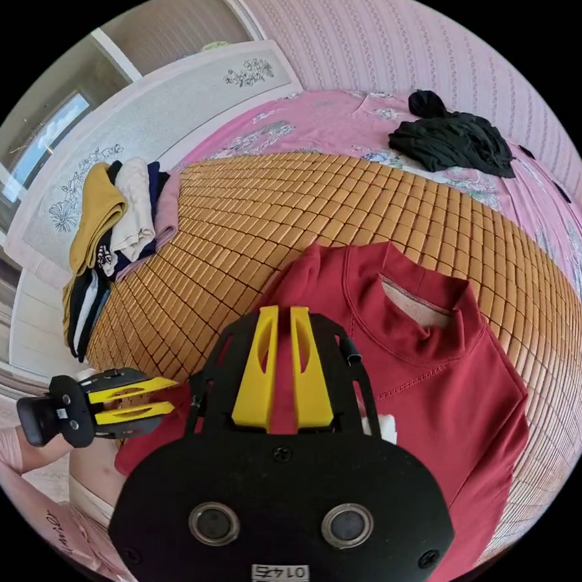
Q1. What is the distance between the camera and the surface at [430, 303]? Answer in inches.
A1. Close to 6.2in.

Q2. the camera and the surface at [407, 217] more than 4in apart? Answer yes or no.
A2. yes

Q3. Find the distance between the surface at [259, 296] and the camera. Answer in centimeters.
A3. The surface at [259, 296] sits about 21.8cm away.

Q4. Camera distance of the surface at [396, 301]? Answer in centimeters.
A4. The camera is 16.8cm from the surface at [396, 301].

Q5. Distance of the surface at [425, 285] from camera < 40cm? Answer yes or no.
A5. yes

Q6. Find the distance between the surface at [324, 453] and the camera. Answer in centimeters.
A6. Around 4.0cm.

